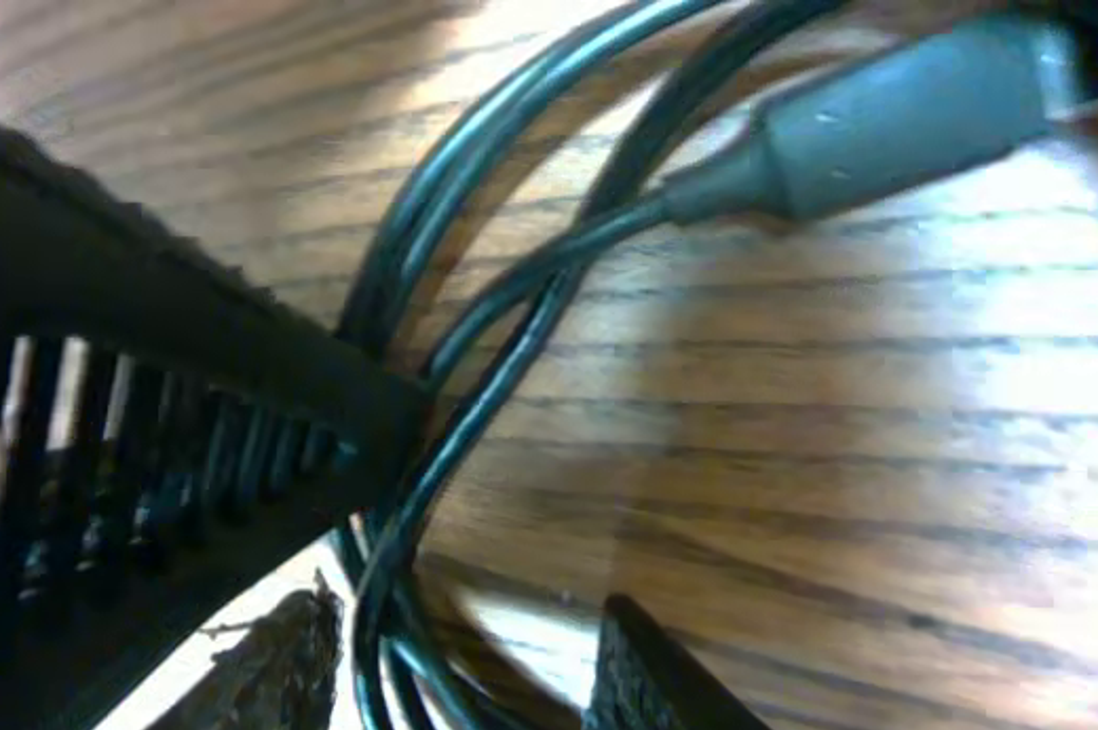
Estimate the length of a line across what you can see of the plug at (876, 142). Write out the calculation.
True size ≈ 1.5 cm
Edges: (849, 67), (894, 190)
Size in pixels = √((894 − 849)² + (190 − 67)²) = 131 px
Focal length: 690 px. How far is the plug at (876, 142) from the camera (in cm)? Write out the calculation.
Distance = focal length × true size / size in pixels = 690 × 1.5 / 131 = 7.9 cm
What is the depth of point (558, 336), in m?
0.10
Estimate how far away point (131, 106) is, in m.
0.12
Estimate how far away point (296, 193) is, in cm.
11.2
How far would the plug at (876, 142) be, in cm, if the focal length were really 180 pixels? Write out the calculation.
Distance = focal length × true size / size in pixels = 180 × 1.5 / 131 = 2.1 cm
